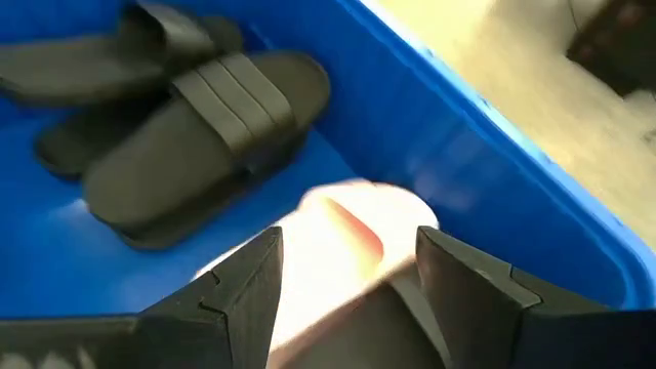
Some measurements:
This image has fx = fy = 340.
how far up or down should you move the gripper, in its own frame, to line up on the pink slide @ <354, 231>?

down 8.8 centimetres

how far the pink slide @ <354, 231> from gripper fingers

19.2 centimetres

